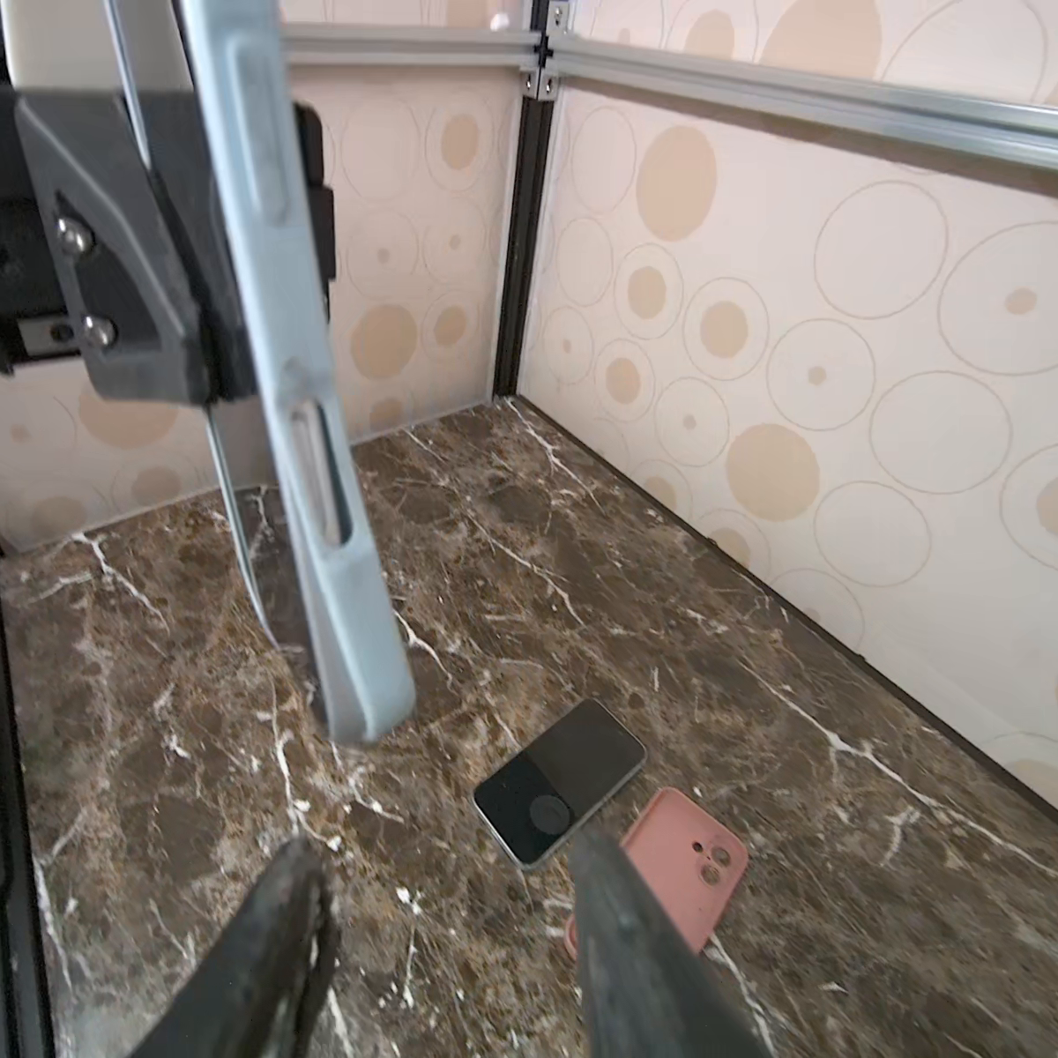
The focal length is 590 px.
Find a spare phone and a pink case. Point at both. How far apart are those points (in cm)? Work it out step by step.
Spare phone: pixel (559, 792), depth ≈ 47.6 cm
Pink case: pixel (691, 860), depth ≈ 44.8 cm
Gap in the image plane ≈ 10.2 cm
Depth gap = 47.6 − 44.8 = 2.8 cm
Distance = √(gap in the image plane² + depth gap²) = √(10.2² + 2.8²) = 10.6 cm
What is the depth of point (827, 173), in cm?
53.0
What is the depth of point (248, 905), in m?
0.08
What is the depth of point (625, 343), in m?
0.78
